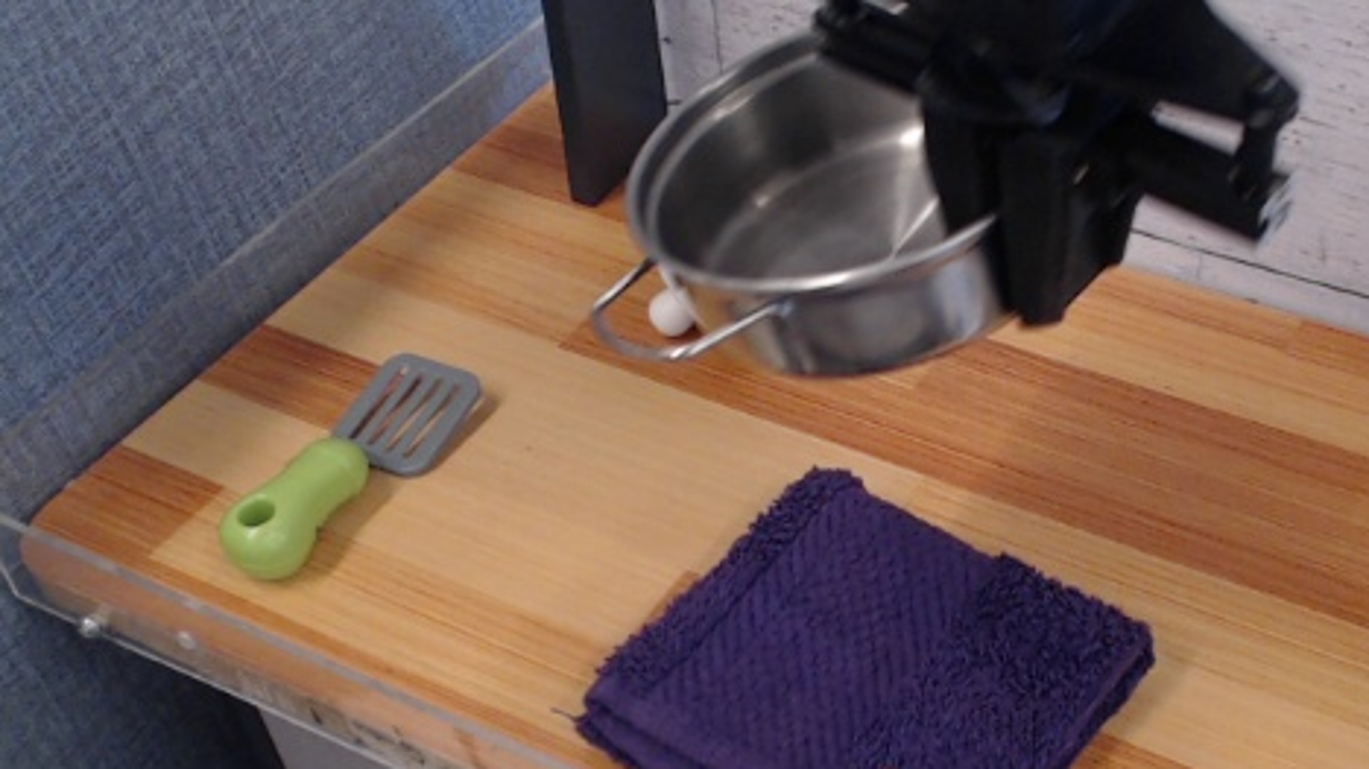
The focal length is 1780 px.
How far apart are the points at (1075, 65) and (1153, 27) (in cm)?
1.6
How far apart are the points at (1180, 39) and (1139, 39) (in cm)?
0.7
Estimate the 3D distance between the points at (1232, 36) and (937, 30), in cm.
6.4
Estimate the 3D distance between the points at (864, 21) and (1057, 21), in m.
0.060
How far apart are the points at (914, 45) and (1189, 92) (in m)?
0.067
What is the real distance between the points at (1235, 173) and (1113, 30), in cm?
3.2
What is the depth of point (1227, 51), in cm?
29.8
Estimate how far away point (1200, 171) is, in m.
0.307
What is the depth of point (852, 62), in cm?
35.0
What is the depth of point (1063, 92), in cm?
32.4
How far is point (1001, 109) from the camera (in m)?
0.329
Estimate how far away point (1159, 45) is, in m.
0.301
